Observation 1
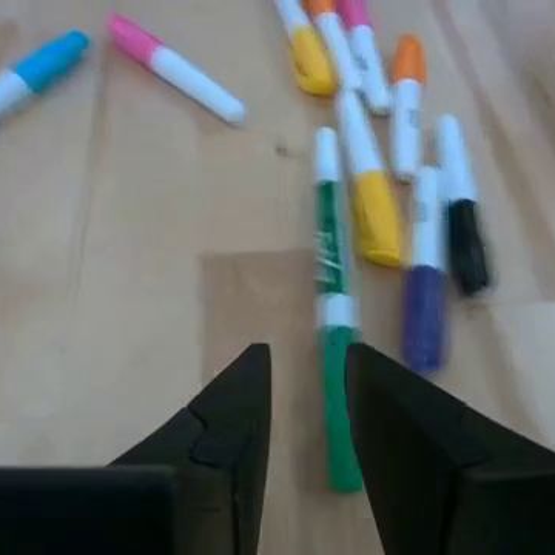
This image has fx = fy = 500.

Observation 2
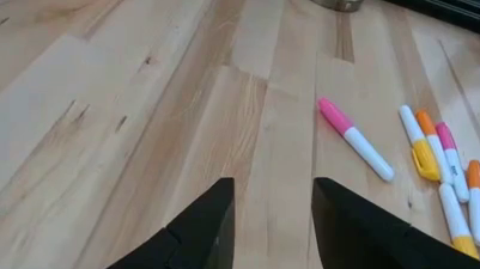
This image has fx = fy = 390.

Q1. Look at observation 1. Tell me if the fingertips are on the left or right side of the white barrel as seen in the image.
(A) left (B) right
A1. B

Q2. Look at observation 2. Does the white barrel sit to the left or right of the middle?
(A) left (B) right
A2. B

